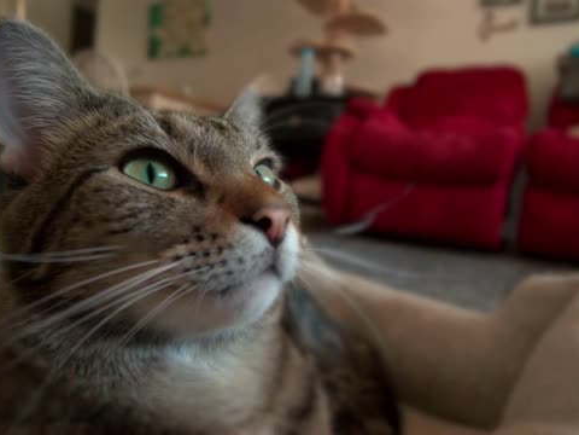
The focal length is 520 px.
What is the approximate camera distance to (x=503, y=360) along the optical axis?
2.98 ft

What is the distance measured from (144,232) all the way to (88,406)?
0.19m

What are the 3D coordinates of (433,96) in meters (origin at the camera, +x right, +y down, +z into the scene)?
(0.87, -0.73, 3.15)

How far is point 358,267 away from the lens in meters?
1.87

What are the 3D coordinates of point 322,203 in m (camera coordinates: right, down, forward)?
(0.18, -0.07, 2.79)

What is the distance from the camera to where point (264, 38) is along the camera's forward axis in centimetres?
425

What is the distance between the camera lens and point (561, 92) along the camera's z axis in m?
2.84

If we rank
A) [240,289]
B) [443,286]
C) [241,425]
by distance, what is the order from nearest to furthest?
[240,289]
[241,425]
[443,286]

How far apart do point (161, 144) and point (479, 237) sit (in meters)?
2.11

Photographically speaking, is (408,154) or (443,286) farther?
(408,154)

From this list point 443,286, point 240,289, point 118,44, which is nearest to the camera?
point 240,289

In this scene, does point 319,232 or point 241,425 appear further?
point 319,232

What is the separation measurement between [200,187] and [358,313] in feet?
2.09

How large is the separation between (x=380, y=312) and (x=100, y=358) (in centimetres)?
68

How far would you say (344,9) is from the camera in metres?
3.31

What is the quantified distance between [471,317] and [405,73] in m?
2.94

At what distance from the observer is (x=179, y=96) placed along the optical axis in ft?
10.8

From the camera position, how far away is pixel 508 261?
224cm

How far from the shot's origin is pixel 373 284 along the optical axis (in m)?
1.15

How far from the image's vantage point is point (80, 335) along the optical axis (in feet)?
1.59

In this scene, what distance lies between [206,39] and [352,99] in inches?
83.5

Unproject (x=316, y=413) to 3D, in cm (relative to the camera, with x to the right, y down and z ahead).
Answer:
(4, 26, 68)

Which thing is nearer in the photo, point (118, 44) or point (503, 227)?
point (503, 227)
